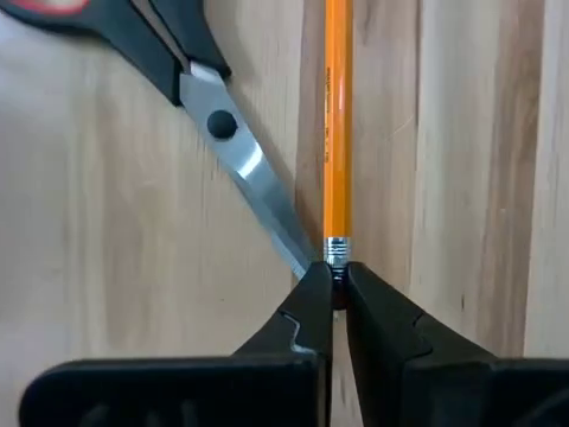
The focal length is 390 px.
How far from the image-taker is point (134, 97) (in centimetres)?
15.0

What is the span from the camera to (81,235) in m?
0.155

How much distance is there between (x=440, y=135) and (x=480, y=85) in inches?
0.94

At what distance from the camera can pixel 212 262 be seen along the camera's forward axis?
0.498 feet

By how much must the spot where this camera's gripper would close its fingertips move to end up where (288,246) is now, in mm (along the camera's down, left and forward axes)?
(-8, 16, 31)

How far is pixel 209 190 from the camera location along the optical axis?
0.492ft

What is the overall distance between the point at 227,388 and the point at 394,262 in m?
0.120

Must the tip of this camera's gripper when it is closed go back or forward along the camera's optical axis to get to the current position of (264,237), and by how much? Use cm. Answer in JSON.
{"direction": "forward", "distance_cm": 4.1}

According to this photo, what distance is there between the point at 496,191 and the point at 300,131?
0.078 meters

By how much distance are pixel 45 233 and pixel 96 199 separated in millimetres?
24

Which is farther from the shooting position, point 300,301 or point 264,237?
point 264,237

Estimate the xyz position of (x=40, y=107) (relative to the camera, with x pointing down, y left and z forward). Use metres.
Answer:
(-0.040, 0.092, 0.152)

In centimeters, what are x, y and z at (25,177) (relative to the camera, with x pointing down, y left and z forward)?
(-1.4, 9.9, 15.4)

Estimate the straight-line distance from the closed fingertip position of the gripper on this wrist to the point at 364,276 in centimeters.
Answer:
1.7

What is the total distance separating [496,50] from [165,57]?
12.1 centimetres

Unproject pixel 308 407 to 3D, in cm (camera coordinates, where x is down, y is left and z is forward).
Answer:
(1.8, -0.2, 3.5)

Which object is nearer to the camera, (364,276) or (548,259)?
(364,276)

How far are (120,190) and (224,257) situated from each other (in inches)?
1.89

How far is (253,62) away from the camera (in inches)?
5.73

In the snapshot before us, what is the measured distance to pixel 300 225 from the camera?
13.9 centimetres

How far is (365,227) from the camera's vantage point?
0.477 feet

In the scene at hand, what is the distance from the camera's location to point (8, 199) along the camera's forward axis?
15.5cm

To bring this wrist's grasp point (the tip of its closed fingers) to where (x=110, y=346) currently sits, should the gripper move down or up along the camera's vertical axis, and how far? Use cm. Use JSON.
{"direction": "down", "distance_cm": 3.3}

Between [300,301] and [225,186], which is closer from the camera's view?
[300,301]

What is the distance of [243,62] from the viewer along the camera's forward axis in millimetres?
146
